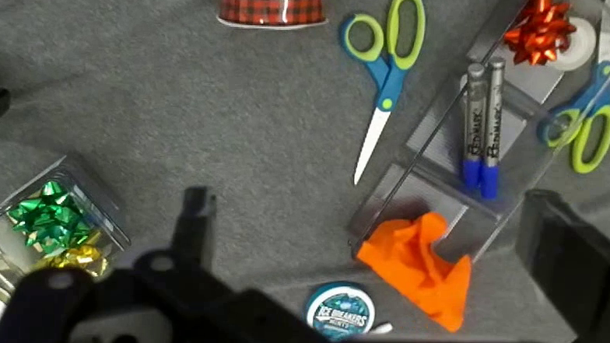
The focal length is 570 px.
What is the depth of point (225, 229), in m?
0.614
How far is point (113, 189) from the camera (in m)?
0.582
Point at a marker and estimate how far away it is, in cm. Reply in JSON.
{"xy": [475, 71], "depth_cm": 51.8}
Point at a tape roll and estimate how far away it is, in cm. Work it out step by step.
Pixel: (254, 7)
Edge pixels: (218, 7), (323, 9)
Span in pixels = √((323 - 218)² + (9 - 7)²) = 105 px
Real span ≈ 8.7 cm
Depth = focal length · real span / span in pixels = 570 · 8.7 / 105 = 47.2 cm
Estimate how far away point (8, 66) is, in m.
0.531
